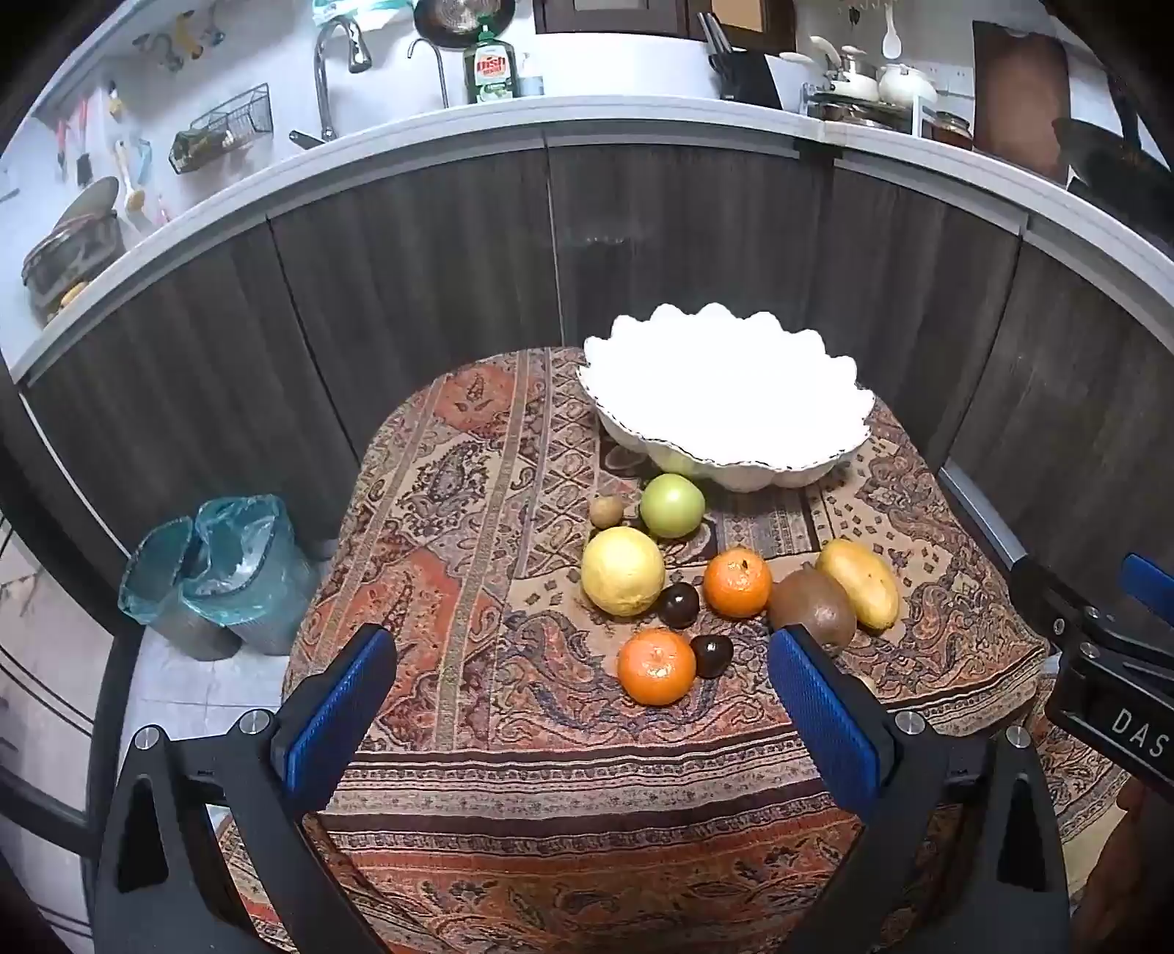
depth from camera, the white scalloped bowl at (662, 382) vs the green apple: farther
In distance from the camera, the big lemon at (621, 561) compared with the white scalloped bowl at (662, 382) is closer.
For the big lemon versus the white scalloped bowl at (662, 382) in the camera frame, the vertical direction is down.
